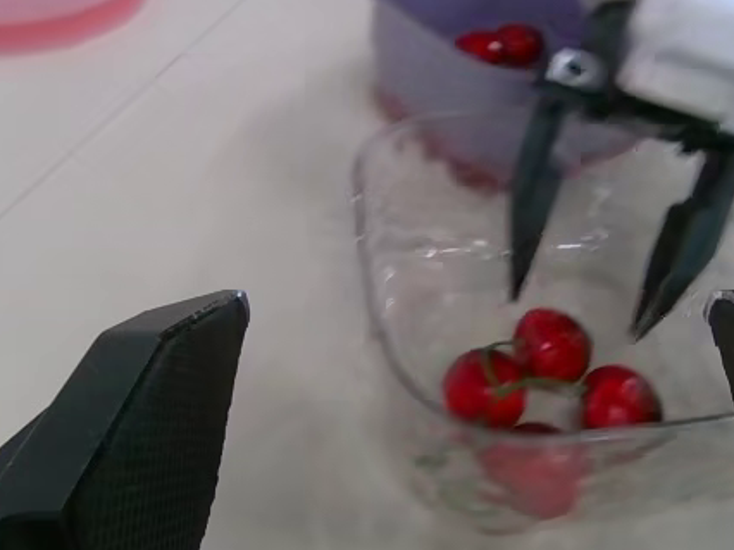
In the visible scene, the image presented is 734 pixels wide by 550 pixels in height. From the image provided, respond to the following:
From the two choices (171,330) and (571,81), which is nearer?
(171,330)

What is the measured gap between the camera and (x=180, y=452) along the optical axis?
0.248ft

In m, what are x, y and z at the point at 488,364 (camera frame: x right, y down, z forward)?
(0.044, 0.033, 0.241)

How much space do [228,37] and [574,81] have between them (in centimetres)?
34.0

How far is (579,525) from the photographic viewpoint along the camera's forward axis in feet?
0.73

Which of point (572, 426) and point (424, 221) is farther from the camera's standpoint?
point (424, 221)

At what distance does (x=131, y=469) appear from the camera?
66 mm

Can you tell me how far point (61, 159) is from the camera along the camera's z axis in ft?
1.23

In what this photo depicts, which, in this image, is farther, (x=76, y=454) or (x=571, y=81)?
(x=571, y=81)

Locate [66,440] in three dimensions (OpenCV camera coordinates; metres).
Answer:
(-0.027, 0.015, 0.062)

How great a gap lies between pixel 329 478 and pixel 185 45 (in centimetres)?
34.5

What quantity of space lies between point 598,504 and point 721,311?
6.06 inches

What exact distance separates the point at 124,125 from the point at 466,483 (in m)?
0.29

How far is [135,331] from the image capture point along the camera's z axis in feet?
0.25

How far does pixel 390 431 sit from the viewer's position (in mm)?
246

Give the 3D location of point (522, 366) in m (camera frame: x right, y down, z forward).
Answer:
(0.056, 0.033, 0.240)

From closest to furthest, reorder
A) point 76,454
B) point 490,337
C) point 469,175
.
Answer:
point 76,454 < point 490,337 < point 469,175

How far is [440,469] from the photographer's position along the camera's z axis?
9.22 inches

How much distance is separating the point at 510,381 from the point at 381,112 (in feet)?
0.70

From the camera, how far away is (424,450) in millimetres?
240

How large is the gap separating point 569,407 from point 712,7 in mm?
146

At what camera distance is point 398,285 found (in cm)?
30.0

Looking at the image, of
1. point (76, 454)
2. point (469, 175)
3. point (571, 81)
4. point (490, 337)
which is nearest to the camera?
point (76, 454)
